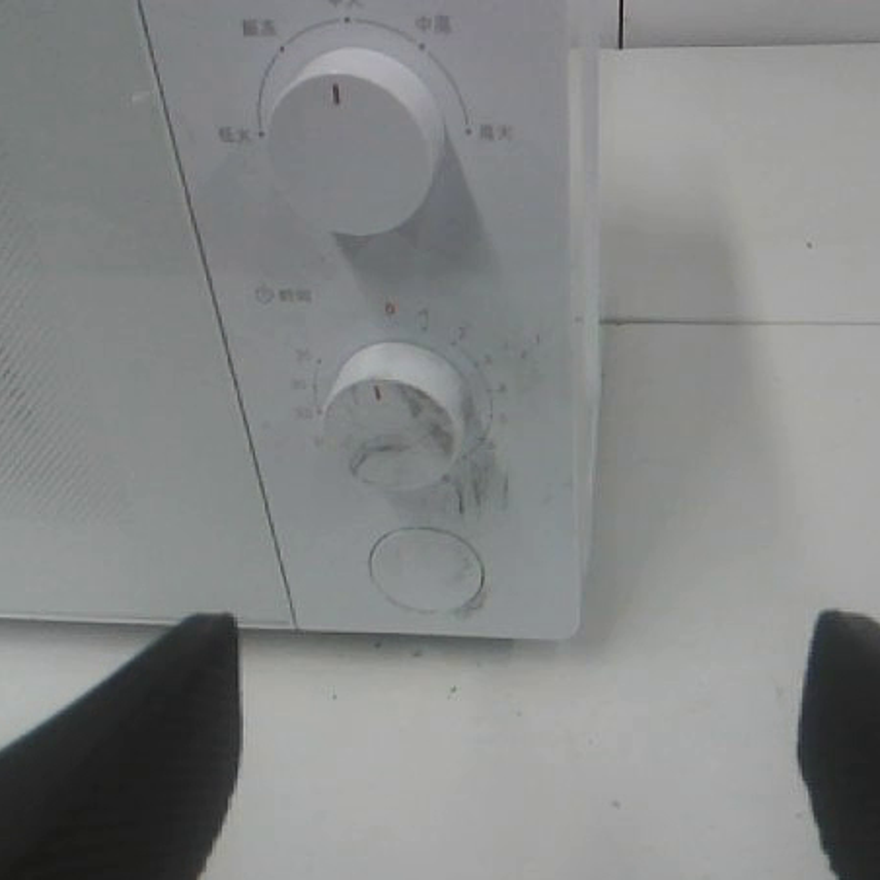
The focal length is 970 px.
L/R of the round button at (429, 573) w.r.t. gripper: left
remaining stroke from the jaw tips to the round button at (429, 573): 16.1 cm
